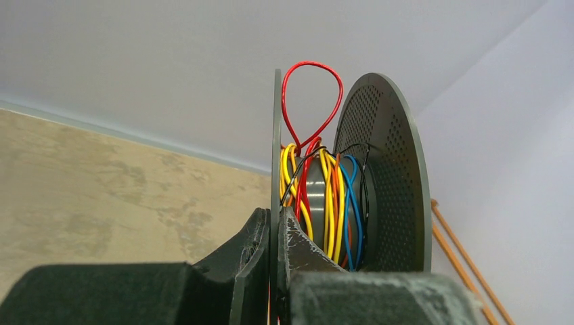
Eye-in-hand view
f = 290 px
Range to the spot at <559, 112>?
I'd say 65.4 cm.

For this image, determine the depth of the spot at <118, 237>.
That's 53.8 cm.

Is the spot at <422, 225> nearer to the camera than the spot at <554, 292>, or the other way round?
That would be the spot at <422, 225>.

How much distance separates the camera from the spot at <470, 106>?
81.9 cm from the camera.

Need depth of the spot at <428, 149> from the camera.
Somewhere near 89.1 cm.

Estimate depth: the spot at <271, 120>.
It's roughly 80.9 cm from the lens.

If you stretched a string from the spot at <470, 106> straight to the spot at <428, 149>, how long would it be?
The distance is about 16.4 cm.

